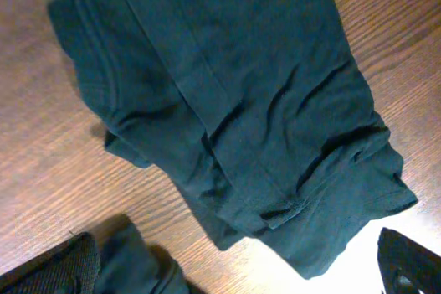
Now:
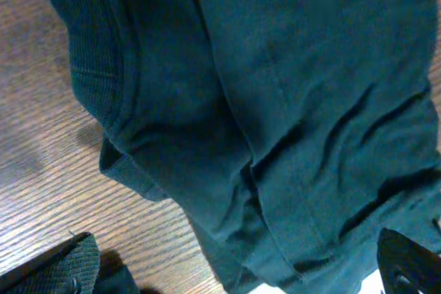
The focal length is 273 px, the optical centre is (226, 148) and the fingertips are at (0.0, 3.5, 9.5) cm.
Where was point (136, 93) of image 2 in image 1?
[117, 94]
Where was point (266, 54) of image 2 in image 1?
[201, 57]
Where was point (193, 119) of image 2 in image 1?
[160, 107]
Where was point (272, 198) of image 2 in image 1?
[229, 160]
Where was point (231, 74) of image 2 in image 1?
[179, 75]
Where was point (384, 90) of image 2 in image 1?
[306, 69]
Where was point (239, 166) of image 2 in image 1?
[197, 137]
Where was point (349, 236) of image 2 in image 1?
[304, 188]
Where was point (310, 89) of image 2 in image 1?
[243, 76]
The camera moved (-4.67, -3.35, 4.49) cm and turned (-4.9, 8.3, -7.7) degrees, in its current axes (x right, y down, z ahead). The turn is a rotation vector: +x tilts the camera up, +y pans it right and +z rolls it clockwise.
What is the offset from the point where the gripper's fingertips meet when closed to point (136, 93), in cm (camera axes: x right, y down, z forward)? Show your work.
Match in image 1: (117, 94)
Lens distortion: small
With the camera's turn undone = (117, 94) rotated by (4.9, -8.3, 7.7) degrees = (76, 46)
Parallax in x = 76 - 136 = -60 px
Pixels from centre = 76 - 226 = -150 px
Depth = (focal length · move right - pixels from centre · move ahead) / parallax = (273 · (-4.67) - (-150) · 4.49) / (-60) = (-1274.91 - (-673.5)) / (-60) = -601.41 / (-60) = 10.0 cm
Right of the camera = (x - centre x) · depth / focal length = (136 - 226) · 10.0 / 273 = -3.3 cm
Down from the camera = (y - centre y) · depth / focal length = (93 - 148) · 10.0 / 273 = -2.0 cm
Offset = (right, down, depth) - fingertips = (-3.3, -2.0, 10.0) - (0.0, 3.5, 9.5) = (-3.3, -5.5, 0.5) cm
Between the fingers? no
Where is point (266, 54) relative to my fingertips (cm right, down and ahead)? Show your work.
Match in image 1: (201, 57)
Lens distortion: small
With the camera's turn undone = (201, 57) rotated by (4.9, -8.3, 7.7) degrees = (174, 23)
Parallax in x = 174 - 266 = -92 px
Pixels from centre = 174 - 226 = -52 px
Depth = (focal length · move right - pixels from centre · move ahead) / parallax = (273 · (-4.67) - (-52) · 4.49) / (-92) = (-1274.91 - (-233.48)) / (-92) = -1041.43 / (-92) = 11.3 cm
Right of the camera = (x - centre x) · depth / focal length = (266 - 226) · 11.3 / 273 = 1.7 cm
Down from the camera = (y - centre y) · depth / focal length = (54 - 148) · 11.3 / 273 = -3.9 cm
Offset = (right, down, depth) - fingertips = (1.7, -3.9, 11.3) - (0.0, 3.5, 9.5) = (1.7, -7.4, 1.8) cm
Between the fingers? no
